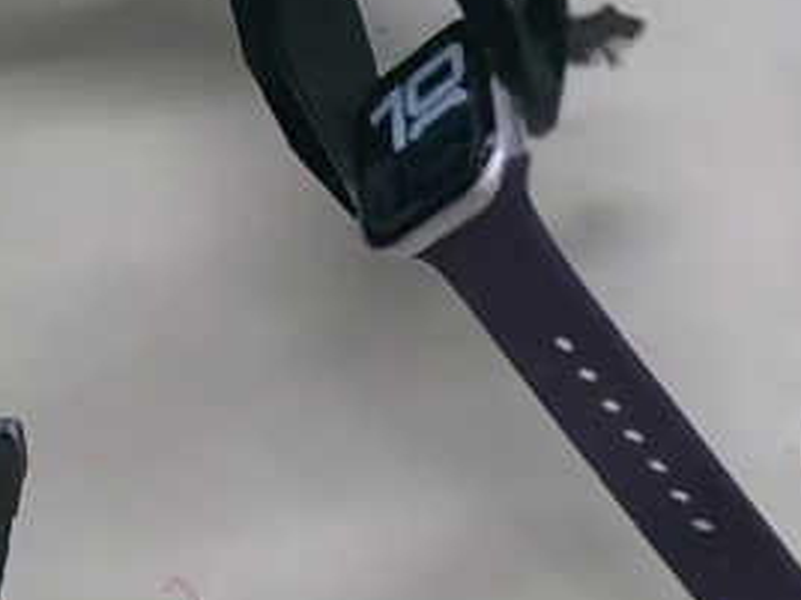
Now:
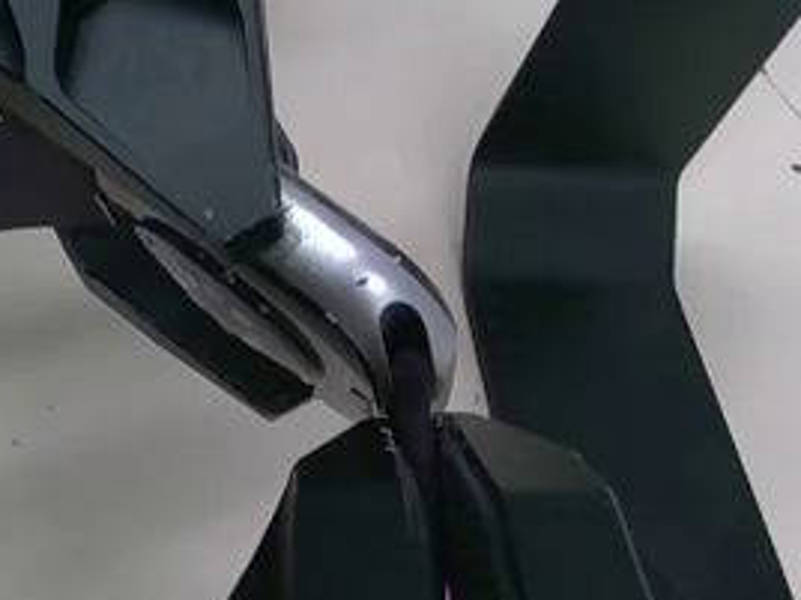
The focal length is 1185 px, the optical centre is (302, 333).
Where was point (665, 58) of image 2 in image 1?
out of view
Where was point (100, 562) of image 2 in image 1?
hidden
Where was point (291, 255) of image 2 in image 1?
moved
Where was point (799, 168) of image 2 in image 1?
out of view
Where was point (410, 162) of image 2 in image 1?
out of view
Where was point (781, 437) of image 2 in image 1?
out of view
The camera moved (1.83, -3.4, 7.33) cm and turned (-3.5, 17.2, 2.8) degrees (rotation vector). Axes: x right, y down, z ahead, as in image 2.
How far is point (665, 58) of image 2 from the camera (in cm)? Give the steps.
Same point in image 1: out of view, so can't triangulate
Depth by eye ≈ 22.9 cm
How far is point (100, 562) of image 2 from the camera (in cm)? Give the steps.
Same point in image 1: hidden, so can't triangulate
Depth by eye ≈ 19.8 cm
